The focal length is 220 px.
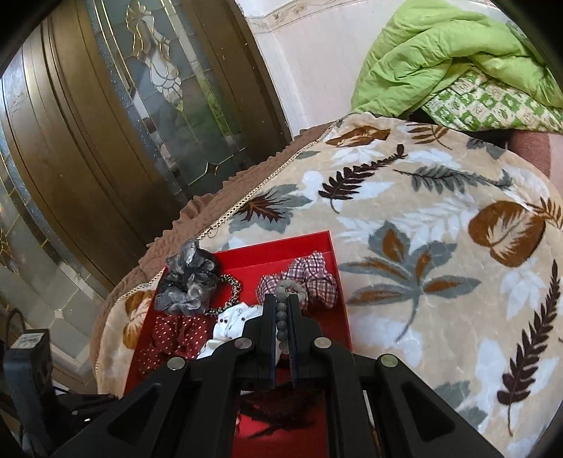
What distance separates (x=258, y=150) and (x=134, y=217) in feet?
1.879

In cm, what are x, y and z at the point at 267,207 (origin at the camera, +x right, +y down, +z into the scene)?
(-1.6, -6.4, 37.3)

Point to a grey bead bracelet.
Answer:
(283, 299)

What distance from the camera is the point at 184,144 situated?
65.7 centimetres

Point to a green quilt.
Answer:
(440, 53)

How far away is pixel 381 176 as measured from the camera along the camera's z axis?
325 mm

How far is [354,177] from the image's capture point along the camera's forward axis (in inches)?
13.75

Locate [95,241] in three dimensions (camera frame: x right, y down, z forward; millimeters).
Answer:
(-605, -8, 531)

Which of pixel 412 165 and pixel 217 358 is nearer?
pixel 217 358

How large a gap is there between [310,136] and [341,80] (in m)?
0.386

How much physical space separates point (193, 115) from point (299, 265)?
0.709 meters

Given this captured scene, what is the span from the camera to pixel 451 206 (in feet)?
0.774

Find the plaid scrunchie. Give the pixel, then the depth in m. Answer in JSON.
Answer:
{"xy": [312, 278], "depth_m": 0.212}

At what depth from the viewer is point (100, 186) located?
493 mm

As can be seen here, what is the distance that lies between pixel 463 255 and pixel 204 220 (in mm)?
431

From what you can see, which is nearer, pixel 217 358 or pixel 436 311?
pixel 217 358

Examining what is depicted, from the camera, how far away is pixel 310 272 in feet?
0.707

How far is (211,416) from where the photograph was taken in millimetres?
44

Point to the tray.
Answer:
[338,303]

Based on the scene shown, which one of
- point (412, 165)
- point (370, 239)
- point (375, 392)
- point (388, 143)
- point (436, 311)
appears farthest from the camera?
point (388, 143)

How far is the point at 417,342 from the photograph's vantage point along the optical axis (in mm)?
156
